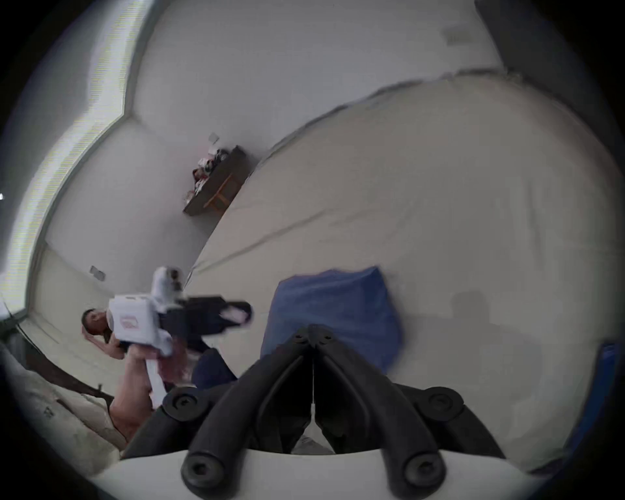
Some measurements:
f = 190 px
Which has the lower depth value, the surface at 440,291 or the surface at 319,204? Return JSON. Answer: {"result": "surface at 440,291"}
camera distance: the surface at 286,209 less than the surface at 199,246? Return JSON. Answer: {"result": true}
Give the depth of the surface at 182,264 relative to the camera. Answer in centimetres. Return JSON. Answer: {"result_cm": 195.0}
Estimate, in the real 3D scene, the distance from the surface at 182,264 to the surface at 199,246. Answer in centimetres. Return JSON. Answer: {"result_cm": 32.4}
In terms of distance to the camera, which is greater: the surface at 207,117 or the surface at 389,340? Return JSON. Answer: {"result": "surface at 207,117"}
